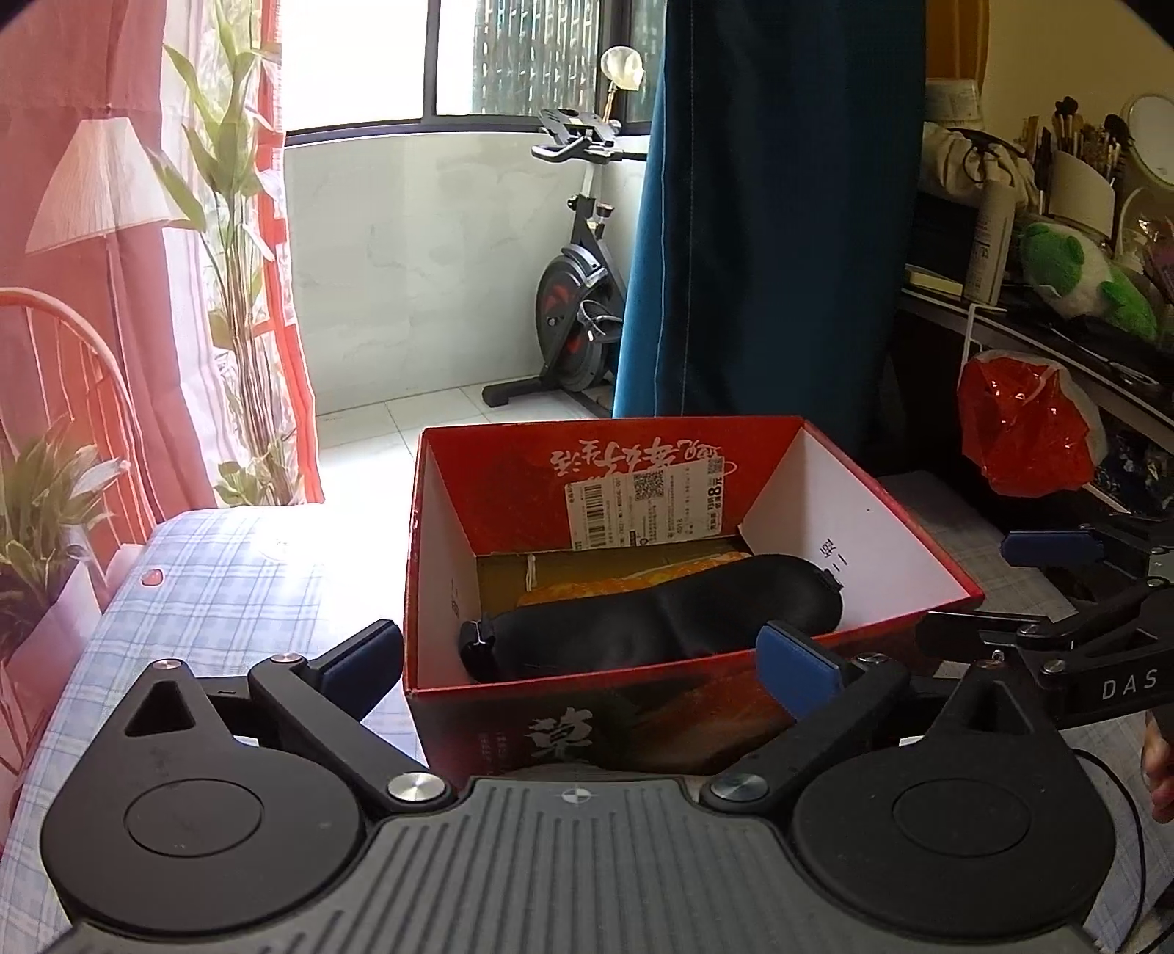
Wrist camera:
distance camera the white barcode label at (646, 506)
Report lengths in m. 0.441 m
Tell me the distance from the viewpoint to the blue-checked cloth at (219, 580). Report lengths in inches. 16.1 in
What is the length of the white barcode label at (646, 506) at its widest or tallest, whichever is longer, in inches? 5.1 in
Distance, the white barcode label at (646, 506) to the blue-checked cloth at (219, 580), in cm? 38.1 cm
